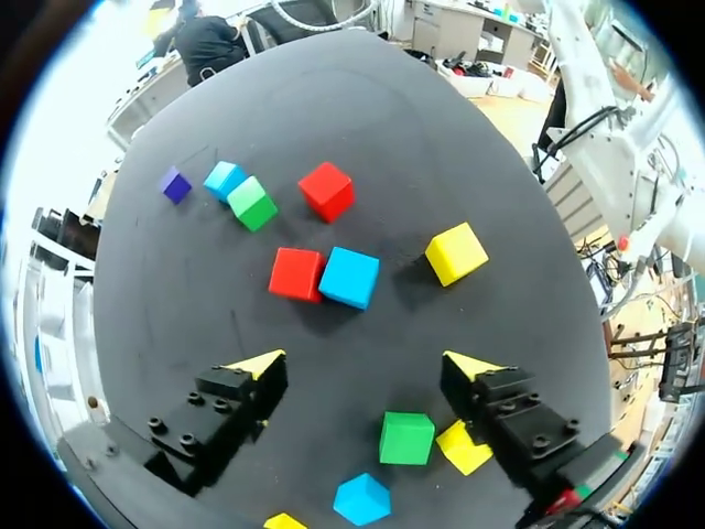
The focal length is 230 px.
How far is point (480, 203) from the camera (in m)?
0.185
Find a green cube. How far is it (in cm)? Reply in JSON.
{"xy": [408, 436], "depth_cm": 11.3}
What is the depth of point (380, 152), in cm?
20.6
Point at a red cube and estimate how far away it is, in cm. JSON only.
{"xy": [296, 274], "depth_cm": 14.5}
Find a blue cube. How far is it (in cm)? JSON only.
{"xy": [348, 277], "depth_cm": 14.3}
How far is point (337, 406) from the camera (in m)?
0.147
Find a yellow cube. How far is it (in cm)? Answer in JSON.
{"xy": [455, 251], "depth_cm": 14.1}
